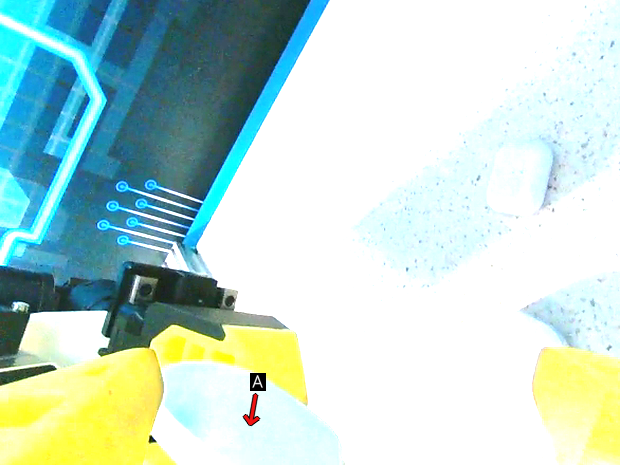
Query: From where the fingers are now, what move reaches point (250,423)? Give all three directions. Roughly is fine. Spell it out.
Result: Left two centimetres; down two centimetres; back zero centimetres.
